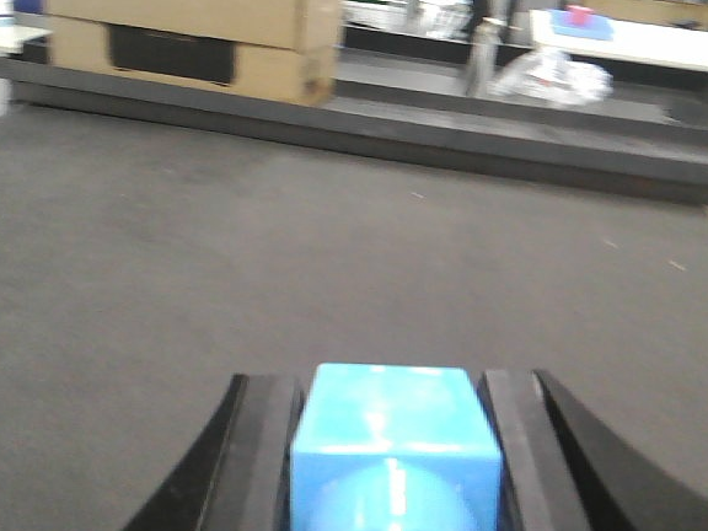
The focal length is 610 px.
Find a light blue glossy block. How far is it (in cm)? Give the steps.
Location: (396, 457)
Edges: (291, 465), (500, 465)
Size in pixels = 500 − 291 = 209 px
Actual size ≈ 3.1 cm
Distance = focal length × actual size ÷ size in pixels = 610 × 3.1 ÷ 209 = 9.0 cm
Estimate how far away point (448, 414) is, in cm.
10.0
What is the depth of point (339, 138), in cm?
109.6
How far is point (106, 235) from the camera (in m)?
0.83
